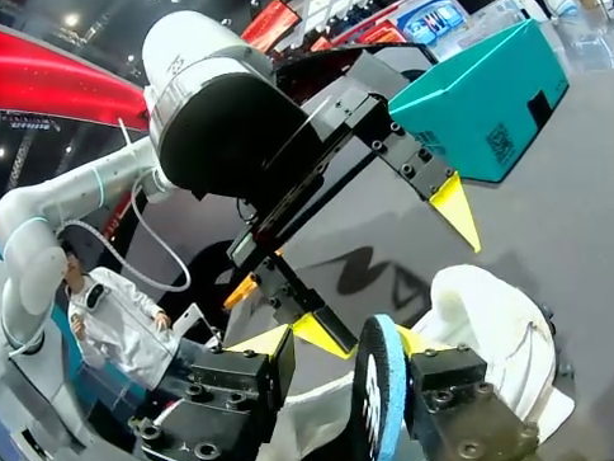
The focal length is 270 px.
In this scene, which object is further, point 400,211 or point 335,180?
point 335,180

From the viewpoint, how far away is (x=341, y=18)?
230.26 inches

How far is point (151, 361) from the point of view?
3.880 feet

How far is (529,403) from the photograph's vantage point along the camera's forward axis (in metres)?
0.062

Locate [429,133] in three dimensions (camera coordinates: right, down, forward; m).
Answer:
(0.177, -0.143, 0.348)

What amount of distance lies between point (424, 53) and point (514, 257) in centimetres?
310.5

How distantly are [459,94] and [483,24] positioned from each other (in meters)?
6.293

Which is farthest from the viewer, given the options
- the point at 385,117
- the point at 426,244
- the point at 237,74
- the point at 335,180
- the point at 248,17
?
the point at 248,17

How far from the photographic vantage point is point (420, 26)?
546.9 centimetres

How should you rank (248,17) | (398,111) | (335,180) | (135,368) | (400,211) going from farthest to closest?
1. (248,17)
2. (335,180)
3. (135,368)
4. (400,211)
5. (398,111)

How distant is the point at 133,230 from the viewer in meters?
2.534

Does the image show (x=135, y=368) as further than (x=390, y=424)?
Yes

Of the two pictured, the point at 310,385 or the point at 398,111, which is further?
the point at 398,111

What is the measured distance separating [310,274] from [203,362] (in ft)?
1.569

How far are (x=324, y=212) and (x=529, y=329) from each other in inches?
31.30

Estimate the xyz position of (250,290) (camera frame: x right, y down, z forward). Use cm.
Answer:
(-17.8, 18.4, 81.3)

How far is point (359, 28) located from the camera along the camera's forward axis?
19.486 ft

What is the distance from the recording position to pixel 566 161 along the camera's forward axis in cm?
19.2

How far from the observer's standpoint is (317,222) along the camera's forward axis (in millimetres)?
827

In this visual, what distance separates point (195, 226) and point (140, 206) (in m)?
0.730

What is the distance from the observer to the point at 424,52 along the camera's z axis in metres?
2.316

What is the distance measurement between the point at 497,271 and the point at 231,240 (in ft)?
8.358

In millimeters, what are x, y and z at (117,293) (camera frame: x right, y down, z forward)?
(-1076, 346, 1207)
